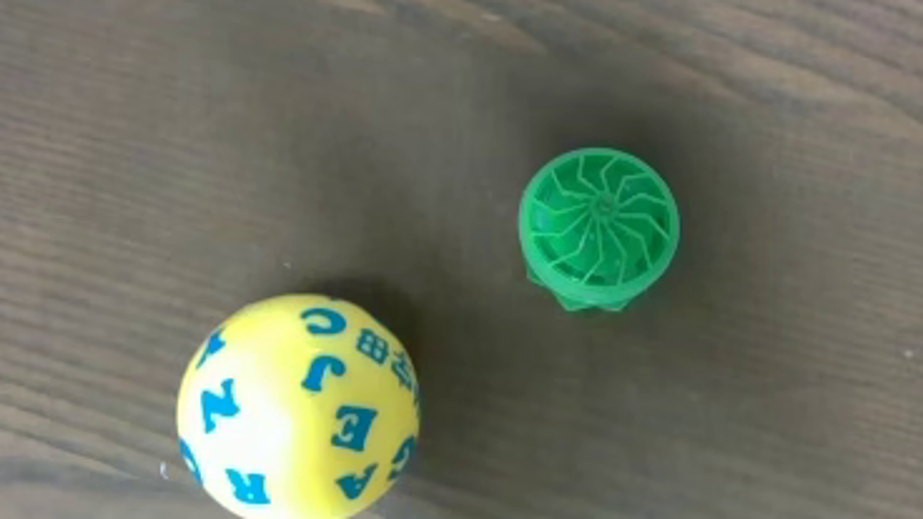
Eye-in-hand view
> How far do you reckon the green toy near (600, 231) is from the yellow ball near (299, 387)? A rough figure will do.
4 inches
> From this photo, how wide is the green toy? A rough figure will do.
2 inches
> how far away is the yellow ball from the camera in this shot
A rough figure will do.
8 inches
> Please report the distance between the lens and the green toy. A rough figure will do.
10 inches
